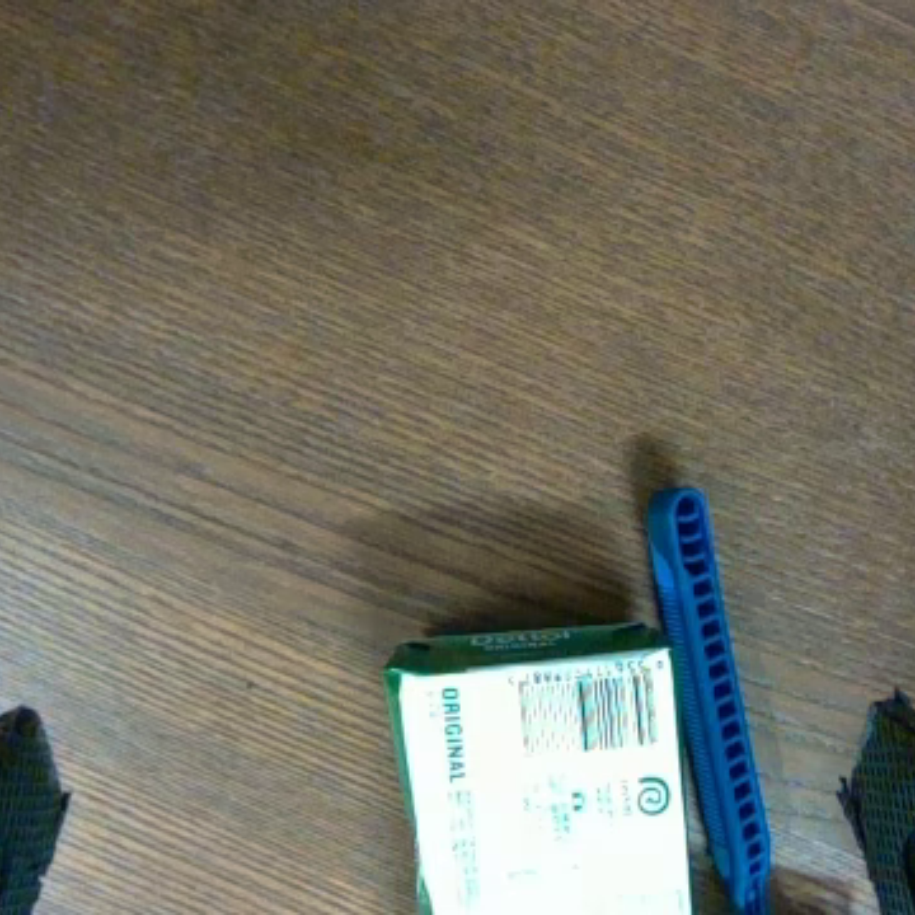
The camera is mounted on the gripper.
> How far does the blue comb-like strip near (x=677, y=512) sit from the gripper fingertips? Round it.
0.09 meters.
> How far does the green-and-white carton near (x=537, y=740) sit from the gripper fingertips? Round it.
0.06 meters.
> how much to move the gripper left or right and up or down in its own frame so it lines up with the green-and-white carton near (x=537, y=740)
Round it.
Right by 0.01 meters, then down by 0.04 meters.
